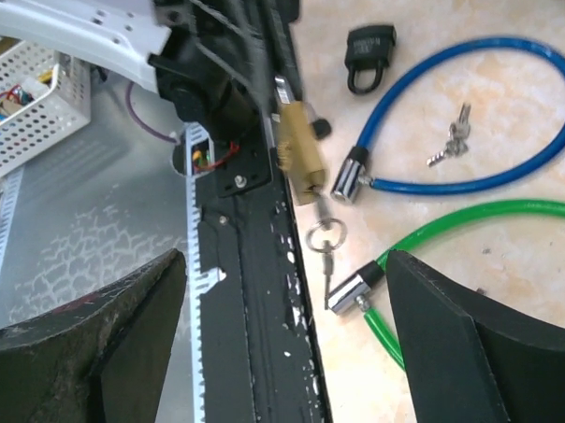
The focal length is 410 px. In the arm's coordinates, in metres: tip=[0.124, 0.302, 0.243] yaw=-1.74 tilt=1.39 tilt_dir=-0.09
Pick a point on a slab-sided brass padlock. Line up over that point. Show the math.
Slab-sided brass padlock: at (298, 147)
Where the gripper would land: (399, 351)
Error right in the image ≈ 0.010 m (measured parallel to the ground, though from here the point appears left of the landing spot)
Error up in the image ≈ 0.036 m
Image right, in the arm's axes = (cos(yaw), sin(yaw)) = (cos(-1.74), sin(-1.74)) = (-0.168, -0.986)
Image up, in the arm's axes = (-sin(yaw), cos(yaw)) = (0.986, -0.168)
Move = error right * image right + error up * image up = 0.010 * (-0.168, -0.986) + 0.036 * (0.986, -0.168) = (0.034, -0.016) m
Target = tip + move = (0.124, 0.302) + (0.034, -0.016) = (0.158, 0.286) m
Distance to move = sqrt(0.034^2 + (-0.016)^2) = 0.038 m
Lined up before the move (within 0.02 m)? 0.038 >= 0.02, so no
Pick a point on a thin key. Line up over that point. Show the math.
Thin key: at (326, 272)
Where the gripper would land: (399, 351)
Error right in the image ≈ -0.061 m
Error up in the image ≈ 0.078 m
Image right, in the arm's axes = (cos(yaw), sin(yaw)) = (cos(-1.74), sin(-1.74)) = (-0.168, -0.986)
Image up, in the arm's axes = (-sin(yaw), cos(yaw)) = (0.986, -0.168)
Move = error right * image right + error up * image up = -0.061 * (-0.168, -0.986) + 0.078 * (0.986, -0.168) = (0.087, 0.047) m
Target = tip + move = (0.124, 0.302) + (0.087, 0.047) = (0.211, 0.349) m
Distance to move = sqrt(0.087^2 + 0.047^2) = 0.099 m
Lined up before the move (within 0.02 m)? 0.099 >= 0.02, so no
